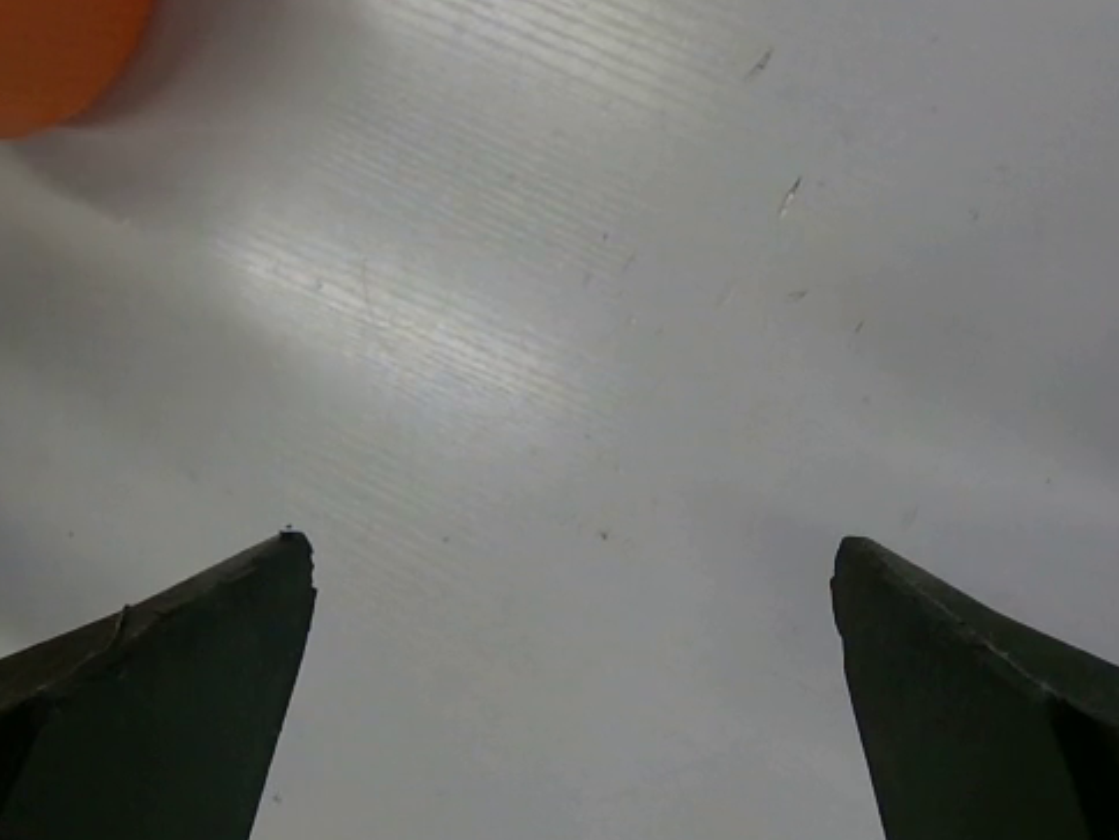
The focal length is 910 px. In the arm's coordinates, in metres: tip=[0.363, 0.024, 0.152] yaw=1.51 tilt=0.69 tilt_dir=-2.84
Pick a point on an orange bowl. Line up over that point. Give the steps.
Orange bowl: pixel (19, 12)
Spot straight below the gripper: (717, 397)
Error right in the picture ~ -0.181 m
Error up in the picture ~ 0.109 m
Picture right, in the arm's axes = (cos(yaw), sin(yaw)) = (cos(1.51), sin(1.51)) = (0.061, 0.998)
Picture up, in the arm's axes = (-sin(yaw), cos(yaw)) = (-0.998, 0.061)
Move = error right * picture right + error up * picture up = -0.181 * (0.061, 0.998) + 0.109 * (-0.998, 0.061) = (-0.120, -0.174) m
Goal = tip + move = (0.363, 0.024) + (-0.120, -0.174) = (0.243, -0.150) m
Length of the move = sqrt((-0.120)**2 + (-0.174)**2) = 0.211 m
Lined up to begin with (within 0.02 m)? 0.211 >= 0.02, so no
